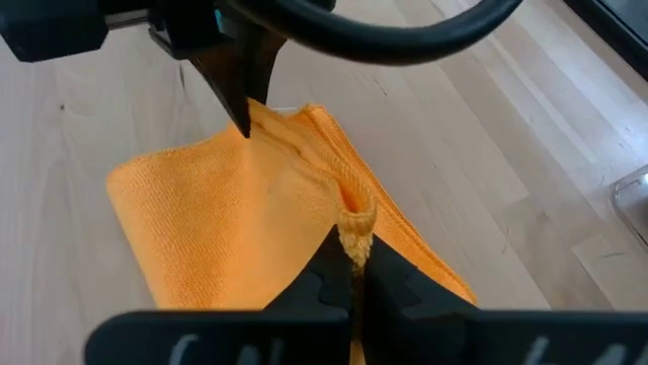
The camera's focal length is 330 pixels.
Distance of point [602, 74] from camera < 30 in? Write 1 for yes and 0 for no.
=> 1
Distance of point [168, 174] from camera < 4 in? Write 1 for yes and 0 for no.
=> 0
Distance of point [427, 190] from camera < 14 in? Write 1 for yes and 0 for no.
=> 1
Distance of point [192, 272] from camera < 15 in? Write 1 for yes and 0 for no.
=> 1
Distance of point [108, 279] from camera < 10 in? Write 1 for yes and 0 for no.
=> 1
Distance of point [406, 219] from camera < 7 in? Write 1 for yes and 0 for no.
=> 0
